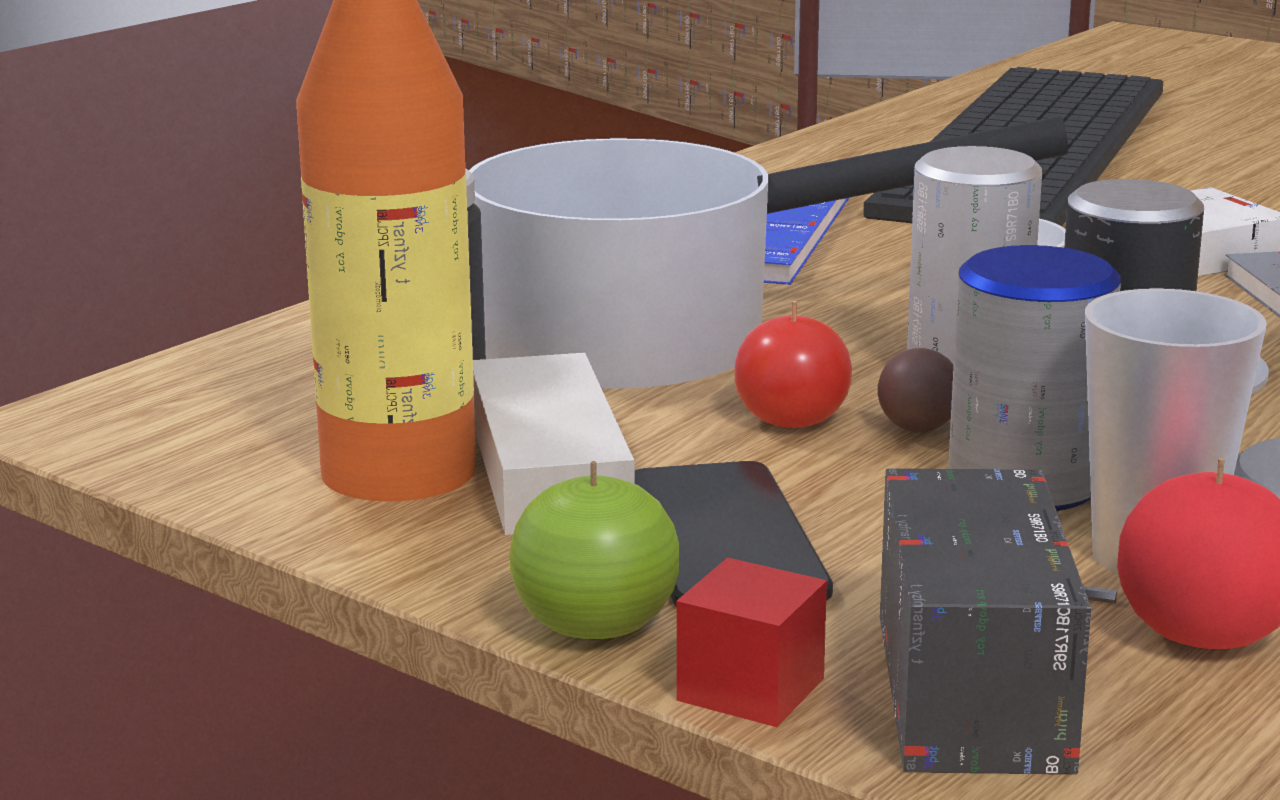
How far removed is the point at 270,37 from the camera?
600.8cm

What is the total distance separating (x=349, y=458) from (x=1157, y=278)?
0.399 meters

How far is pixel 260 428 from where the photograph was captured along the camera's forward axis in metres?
1.096

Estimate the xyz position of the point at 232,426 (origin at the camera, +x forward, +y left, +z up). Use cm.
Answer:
(109.8, 21.0, -1.4)

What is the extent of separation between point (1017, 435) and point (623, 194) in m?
0.377

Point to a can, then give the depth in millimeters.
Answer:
(1026,364), 963 millimeters

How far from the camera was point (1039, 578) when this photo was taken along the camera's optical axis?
2.535ft

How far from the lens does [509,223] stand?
1132 mm

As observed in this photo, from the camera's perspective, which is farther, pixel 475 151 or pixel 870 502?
pixel 475 151

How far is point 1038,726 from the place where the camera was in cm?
77.0

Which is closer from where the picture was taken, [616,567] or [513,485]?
[616,567]

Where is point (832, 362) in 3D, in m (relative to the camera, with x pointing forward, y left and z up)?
(1.066, -0.097, 0.019)

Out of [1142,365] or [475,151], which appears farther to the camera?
[475,151]

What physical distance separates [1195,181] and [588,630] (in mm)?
825

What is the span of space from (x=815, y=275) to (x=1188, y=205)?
334 millimetres

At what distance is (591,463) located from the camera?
0.860m

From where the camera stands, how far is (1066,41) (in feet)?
6.466

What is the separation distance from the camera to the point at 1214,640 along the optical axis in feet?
2.770
